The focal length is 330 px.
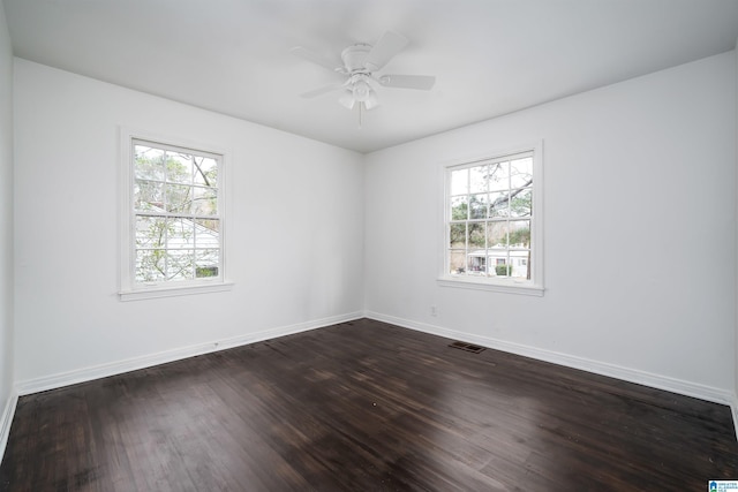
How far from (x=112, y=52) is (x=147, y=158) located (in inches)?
42.0

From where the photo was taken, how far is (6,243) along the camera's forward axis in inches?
96.3

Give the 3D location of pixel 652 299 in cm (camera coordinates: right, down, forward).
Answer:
(255, 48, 297)

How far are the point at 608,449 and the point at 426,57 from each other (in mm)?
3054

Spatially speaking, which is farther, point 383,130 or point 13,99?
point 383,130

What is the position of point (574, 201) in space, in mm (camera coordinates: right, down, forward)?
(2125, -464, 3406)

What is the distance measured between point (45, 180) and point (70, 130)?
50cm

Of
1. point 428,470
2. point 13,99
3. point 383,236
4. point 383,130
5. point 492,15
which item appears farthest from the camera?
point 383,236

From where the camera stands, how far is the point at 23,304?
278 centimetres

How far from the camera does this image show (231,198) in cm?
403

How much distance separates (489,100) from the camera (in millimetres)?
3523

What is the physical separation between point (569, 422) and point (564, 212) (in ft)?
6.76

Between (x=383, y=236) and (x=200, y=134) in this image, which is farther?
(x=383, y=236)

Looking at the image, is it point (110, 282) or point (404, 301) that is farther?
point (404, 301)

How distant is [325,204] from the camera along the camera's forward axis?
16.8 feet

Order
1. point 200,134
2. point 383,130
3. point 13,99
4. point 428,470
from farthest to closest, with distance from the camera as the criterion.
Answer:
1. point 383,130
2. point 200,134
3. point 13,99
4. point 428,470

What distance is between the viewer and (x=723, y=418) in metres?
2.40

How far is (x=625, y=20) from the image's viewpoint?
2256 millimetres

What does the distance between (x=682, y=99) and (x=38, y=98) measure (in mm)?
5535

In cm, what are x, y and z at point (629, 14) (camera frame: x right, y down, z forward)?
(173, -155, 220)

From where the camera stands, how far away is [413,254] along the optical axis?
193 inches

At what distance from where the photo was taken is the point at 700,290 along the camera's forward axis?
2.77 m

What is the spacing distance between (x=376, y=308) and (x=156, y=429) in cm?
357
